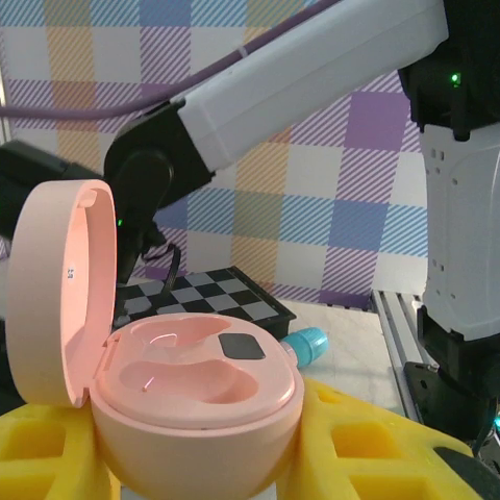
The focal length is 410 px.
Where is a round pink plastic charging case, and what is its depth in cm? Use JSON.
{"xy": [195, 422], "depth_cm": 5.9}
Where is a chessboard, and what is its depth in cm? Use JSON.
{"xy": [225, 292], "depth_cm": 64.1}
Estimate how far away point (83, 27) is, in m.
0.698
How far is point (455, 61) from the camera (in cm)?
26.5
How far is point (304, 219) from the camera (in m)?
0.730
